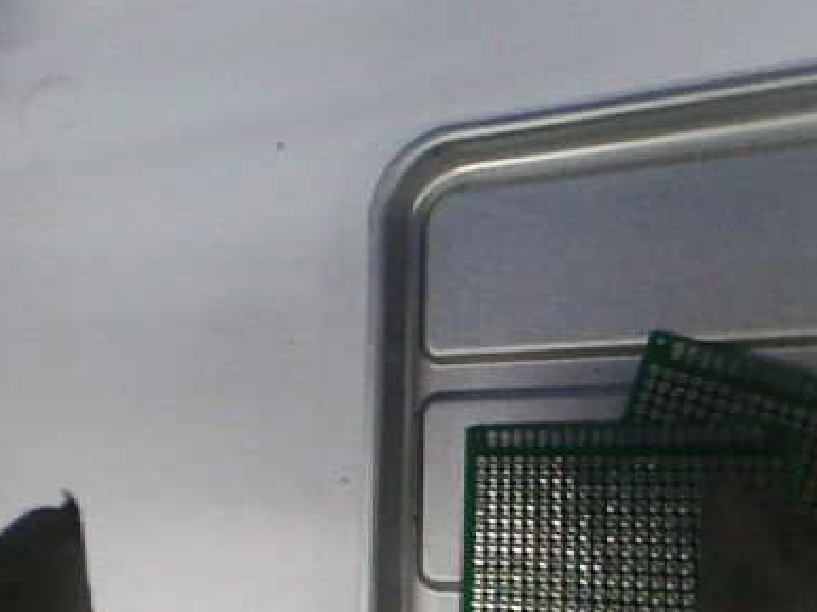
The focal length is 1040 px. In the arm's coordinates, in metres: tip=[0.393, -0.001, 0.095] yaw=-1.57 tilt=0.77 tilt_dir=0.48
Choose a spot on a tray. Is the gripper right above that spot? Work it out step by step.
Tray: at (409, 356)
Going straight down, the gripper lands at: (593, 587)
Offset right in the image ≈ -0.035 m
Offset up in the image ≈ 0.047 m
Image right, in the arm's axes = (cos(yaw), sin(yaw)) = (cos(-1.57), sin(-1.57)) = (0.001, -1.000)
Image up, in the arm's axes = (-sin(yaw), cos(yaw)) = (1.000, 0.001)
Move = offset right × image right + offset up × image up = -0.035 × (0.001, -1.000) + 0.047 × (1.000, 0.001) = (0.047, 0.035) m
Goal = tip + move = (0.393, -0.001) + (0.047, 0.035) = (0.440, 0.034) m
Distance to move = √(0.047² + 0.035²) = 0.059 m
Lined up (within 0.02 m)? 0.059 ≥ 0.02, so no
